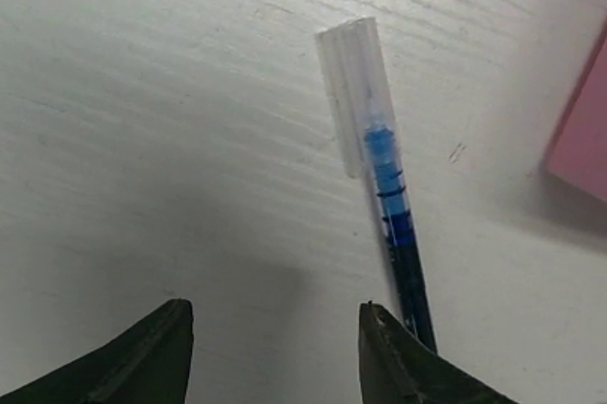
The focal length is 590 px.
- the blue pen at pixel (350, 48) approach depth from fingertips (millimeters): 67
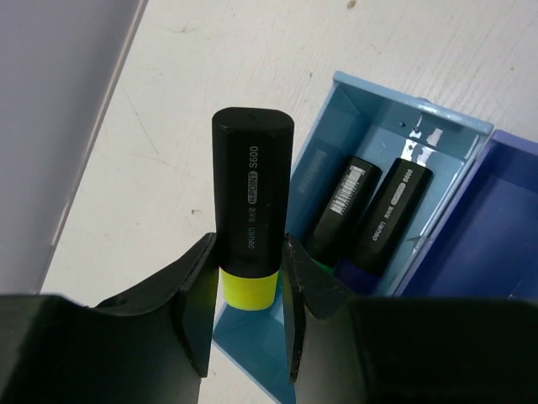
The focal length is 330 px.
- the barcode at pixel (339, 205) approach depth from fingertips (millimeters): 55
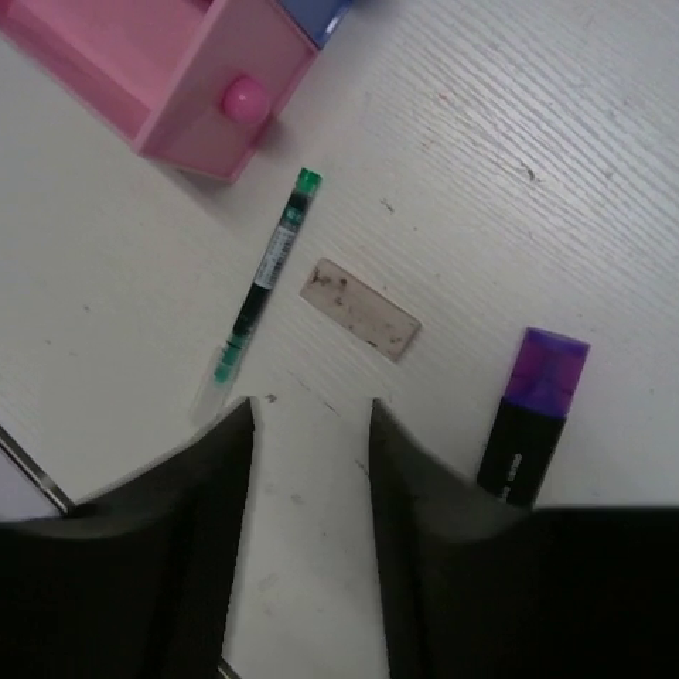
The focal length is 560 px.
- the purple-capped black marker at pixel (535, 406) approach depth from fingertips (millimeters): 44
